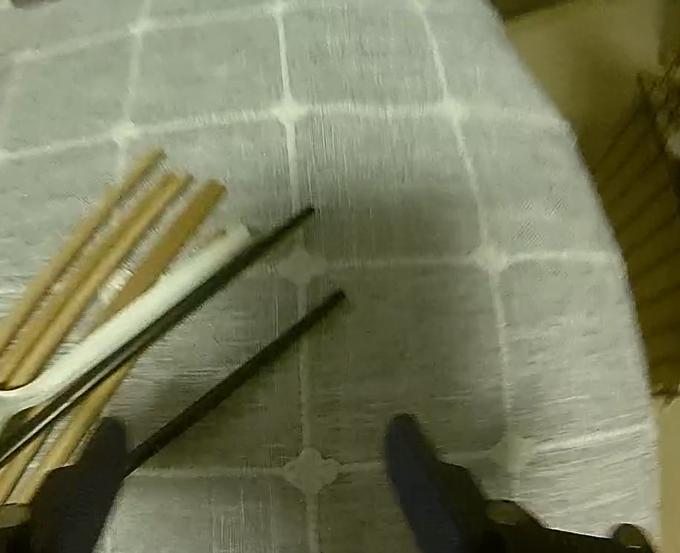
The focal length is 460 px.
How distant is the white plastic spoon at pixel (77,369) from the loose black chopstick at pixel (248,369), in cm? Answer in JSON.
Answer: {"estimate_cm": 6.1}
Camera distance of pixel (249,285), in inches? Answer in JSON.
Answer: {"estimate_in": 6.2}
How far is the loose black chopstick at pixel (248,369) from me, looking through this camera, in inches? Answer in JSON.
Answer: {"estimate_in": 5.8}
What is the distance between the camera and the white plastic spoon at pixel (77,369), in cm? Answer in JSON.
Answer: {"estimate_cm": 13.9}
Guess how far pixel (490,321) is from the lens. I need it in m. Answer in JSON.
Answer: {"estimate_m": 0.159}
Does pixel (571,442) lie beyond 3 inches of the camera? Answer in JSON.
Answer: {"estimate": true}
